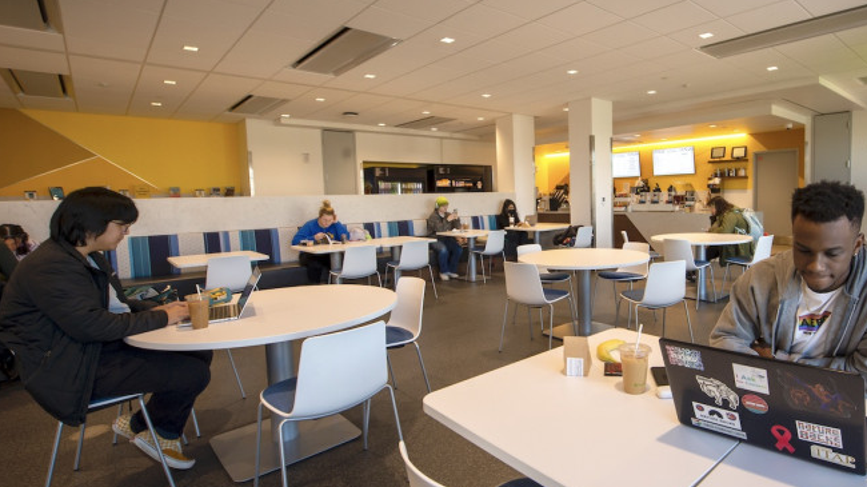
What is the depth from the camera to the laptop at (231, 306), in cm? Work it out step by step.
Opposite edges: (192, 328), (258, 269)
Actual size across the view ≈ 40.8 cm
Size in pixels = √((258 − 192)² + (328 − 269)²) = 89 px
Focal length ≈ 500 px
Distance from the camera = focal length × actual size / size in pixels = 500 × 40.8 / 89 = 229.2 cm
